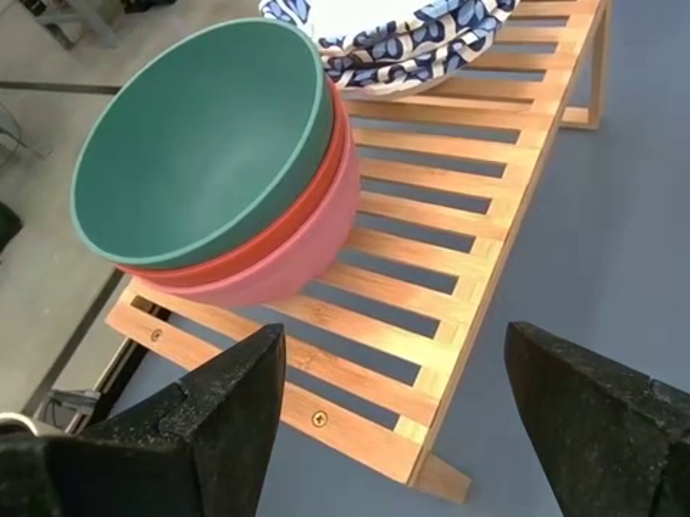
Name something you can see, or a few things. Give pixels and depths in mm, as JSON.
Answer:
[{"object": "pink-red bowl", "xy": [305, 236], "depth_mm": 218}]

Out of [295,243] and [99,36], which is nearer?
[295,243]

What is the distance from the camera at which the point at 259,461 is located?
8.6 centimetres

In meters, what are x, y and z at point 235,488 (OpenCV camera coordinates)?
(-0.017, 0.037, 0.073)

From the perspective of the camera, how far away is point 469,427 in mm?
382

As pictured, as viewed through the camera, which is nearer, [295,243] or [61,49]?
[295,243]

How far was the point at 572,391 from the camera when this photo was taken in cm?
7.7

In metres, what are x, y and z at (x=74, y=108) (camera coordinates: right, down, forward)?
(-1.657, -0.918, 2.860)

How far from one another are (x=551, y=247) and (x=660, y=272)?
89mm

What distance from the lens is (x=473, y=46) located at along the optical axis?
0.280 m

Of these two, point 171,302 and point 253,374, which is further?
point 171,302

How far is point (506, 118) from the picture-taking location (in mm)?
299

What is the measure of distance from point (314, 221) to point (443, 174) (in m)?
0.115

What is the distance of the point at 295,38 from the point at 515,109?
0.154 m

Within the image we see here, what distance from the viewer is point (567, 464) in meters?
0.080

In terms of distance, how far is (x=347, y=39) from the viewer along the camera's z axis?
0.285 meters

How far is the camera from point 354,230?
0.299 meters

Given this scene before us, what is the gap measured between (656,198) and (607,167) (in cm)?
5.5
